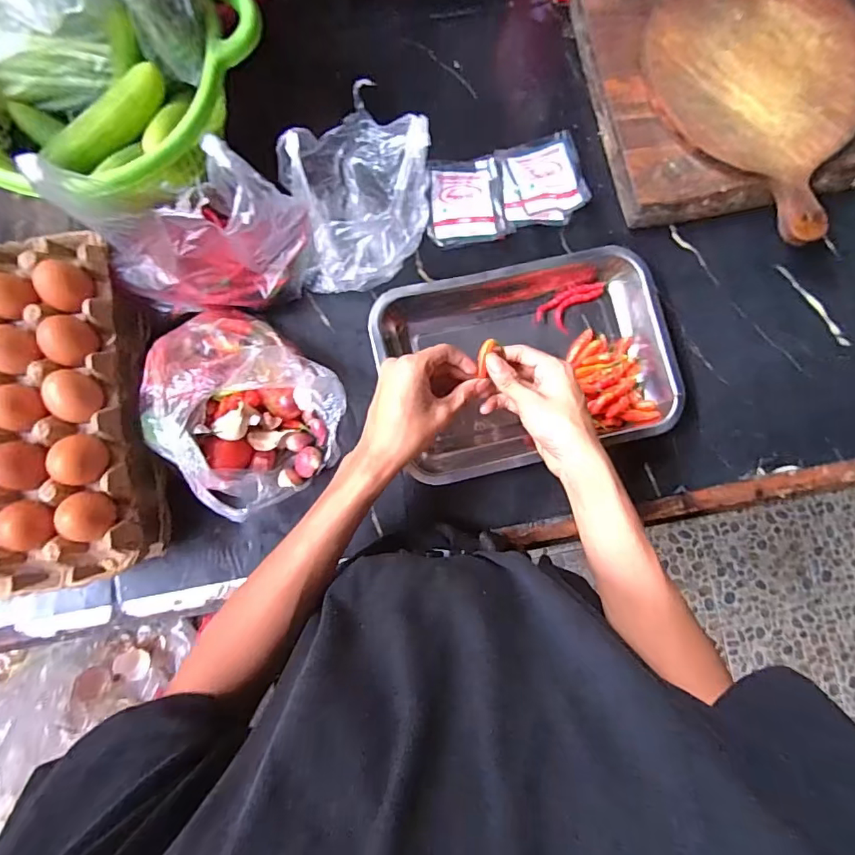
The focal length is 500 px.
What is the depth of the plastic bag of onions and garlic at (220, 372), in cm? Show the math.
Edges: (162, 335), (305, 488)
True size ≈ 19.6 cm
Size in pixels = √((305 − 162)² + (488 − 335)²) = 209 px
Depth = focal length × true size / size in pixels = 500 × 19.6 / 209 = 46.9 cm
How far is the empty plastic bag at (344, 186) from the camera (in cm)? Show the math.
Edges: (356, 80), (355, 291)
True size ≈ 20.1 cm
Size in pixels = √((356 − 355)² + (291 − 80)²) = 211 px
Depth = focal length × true size / size in pixels = 500 × 20.1 / 211 = 47.6 cm
